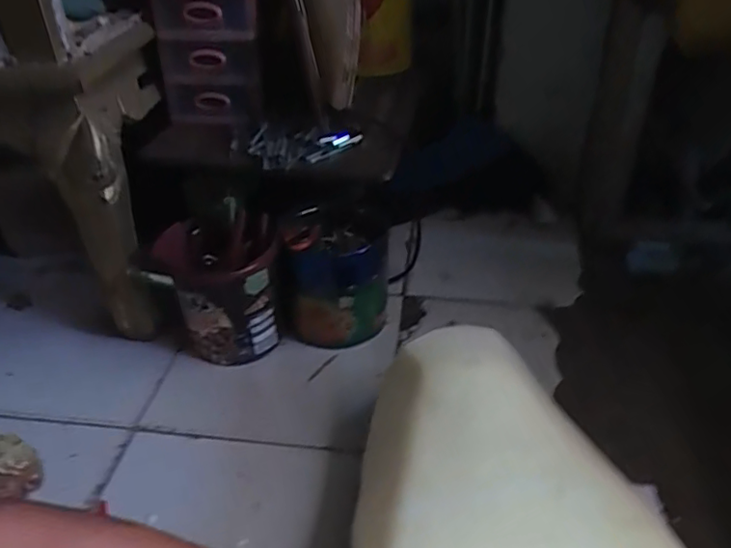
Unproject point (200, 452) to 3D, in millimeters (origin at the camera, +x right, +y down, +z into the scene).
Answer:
(-191, 206, 687)

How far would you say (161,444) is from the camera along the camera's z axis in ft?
2.28

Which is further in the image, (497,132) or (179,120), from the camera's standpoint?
(497,132)

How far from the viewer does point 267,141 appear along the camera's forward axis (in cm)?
77.2

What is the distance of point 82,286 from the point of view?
3.275ft

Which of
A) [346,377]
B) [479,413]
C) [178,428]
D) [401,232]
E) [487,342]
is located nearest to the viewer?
[479,413]

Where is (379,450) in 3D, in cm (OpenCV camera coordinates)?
(1.3, 16.6, 56.1)

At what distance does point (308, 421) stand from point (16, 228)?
543 mm

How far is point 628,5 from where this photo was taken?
0.92 m

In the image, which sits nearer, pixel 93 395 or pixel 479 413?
pixel 479 413

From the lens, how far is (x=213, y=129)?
2.807 feet

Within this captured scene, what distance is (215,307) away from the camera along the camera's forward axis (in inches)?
29.08

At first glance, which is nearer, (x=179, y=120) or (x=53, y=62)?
(x=53, y=62)

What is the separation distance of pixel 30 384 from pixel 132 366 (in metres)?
0.13

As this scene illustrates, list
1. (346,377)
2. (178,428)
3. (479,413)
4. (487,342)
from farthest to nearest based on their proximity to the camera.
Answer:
(346,377), (178,428), (487,342), (479,413)

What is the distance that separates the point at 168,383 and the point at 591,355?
0.56 m

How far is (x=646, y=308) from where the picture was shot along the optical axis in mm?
855

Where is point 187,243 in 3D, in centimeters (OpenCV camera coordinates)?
(-24.5, -4.2, 82.0)

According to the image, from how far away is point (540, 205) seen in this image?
108.5cm

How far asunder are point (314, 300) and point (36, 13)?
430 mm

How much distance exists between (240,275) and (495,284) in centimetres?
41.7

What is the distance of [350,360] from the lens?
81.2cm

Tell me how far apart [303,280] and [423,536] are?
366 mm
